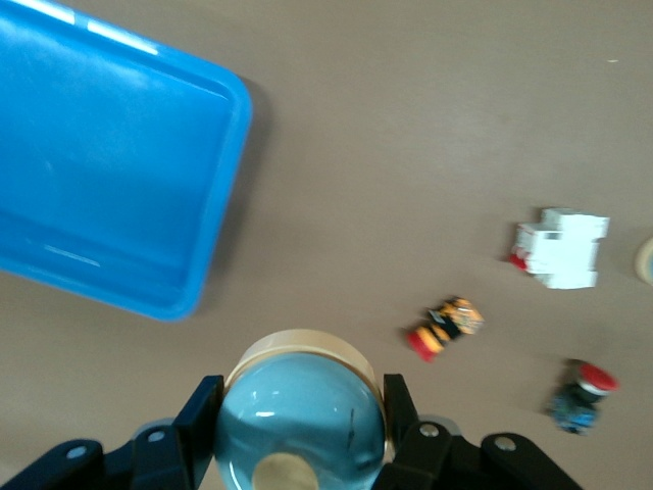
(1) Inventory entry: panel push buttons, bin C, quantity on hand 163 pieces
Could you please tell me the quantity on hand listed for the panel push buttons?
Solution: 163 pieces
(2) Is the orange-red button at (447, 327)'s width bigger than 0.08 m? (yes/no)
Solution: No.
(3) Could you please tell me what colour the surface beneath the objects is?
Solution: The surface is a greyish brown.
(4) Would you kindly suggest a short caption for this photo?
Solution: Gripper above scattered small parts
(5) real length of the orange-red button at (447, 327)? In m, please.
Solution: 0.078
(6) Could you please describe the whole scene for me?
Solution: A robot gripper with black fingers is above a plain greyish-brown surface, next to a shiny light blue rounded object with a cream rim. A bright blue tray is at the upper left, and a few small items, including a white block-like part and two small pieces with red ends, are scattered on the right. Part of a cream-coloured ring is also visible at the right edge.
